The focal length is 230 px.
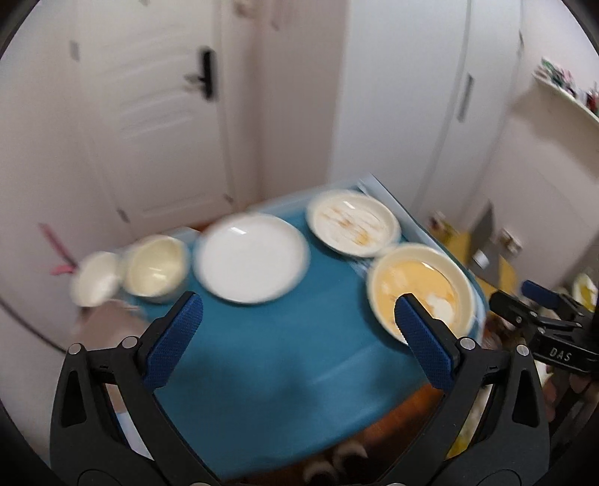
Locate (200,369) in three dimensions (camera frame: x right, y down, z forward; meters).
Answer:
(-0.133, 0.183, 0.259)

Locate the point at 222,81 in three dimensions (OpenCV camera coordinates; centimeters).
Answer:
(-37.7, -80.4, 91.9)

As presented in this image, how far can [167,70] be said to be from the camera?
74.5 centimetres

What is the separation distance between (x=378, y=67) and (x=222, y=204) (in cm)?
126.5

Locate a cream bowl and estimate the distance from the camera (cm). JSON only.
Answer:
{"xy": [155, 265], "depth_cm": 34.3}

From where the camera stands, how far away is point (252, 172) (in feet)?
4.56

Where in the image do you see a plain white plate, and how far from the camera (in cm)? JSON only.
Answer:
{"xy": [251, 258], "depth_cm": 39.2}

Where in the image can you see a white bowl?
(96,279)

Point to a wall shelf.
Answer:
(562, 94)

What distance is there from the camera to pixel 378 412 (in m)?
0.23

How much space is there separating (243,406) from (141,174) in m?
1.30

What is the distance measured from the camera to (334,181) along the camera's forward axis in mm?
645

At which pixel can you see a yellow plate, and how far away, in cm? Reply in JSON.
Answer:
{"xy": [419, 288], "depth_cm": 35.3}

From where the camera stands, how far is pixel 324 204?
1.549 ft

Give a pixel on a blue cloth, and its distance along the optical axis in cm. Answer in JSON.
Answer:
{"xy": [262, 355], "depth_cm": 28.5}

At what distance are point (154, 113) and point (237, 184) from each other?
70.5 centimetres

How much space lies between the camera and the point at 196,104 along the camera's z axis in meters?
0.94

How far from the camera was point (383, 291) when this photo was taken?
0.35 m

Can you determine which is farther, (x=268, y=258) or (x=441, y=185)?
(x=441, y=185)

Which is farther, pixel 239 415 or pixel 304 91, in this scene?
pixel 304 91

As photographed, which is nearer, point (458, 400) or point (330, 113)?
point (458, 400)

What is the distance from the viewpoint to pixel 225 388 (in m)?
0.24

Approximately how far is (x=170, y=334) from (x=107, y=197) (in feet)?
4.83
